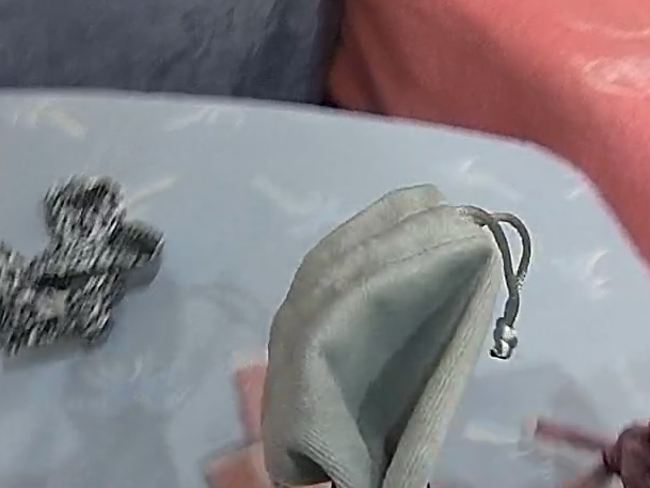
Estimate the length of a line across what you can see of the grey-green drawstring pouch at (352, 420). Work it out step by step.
True span ≈ 3.4 cm
Endpoints: (264, 388), (438, 453)
Apparent span = sqrt((438 - 264)^2 + (453 - 388)^2) = 186 px
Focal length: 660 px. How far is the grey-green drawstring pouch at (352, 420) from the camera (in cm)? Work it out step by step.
Depth = focal length * true span / apparent span = 660 * 3.4 / 186 = 12.1 cm
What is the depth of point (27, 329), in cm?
21.1
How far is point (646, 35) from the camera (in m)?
0.599
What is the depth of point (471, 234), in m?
0.135
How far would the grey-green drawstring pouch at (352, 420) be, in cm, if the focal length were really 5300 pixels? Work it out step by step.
Depth = focal length * true span / apparent span = 5300 * 3.4 / 186 = 96.9 cm
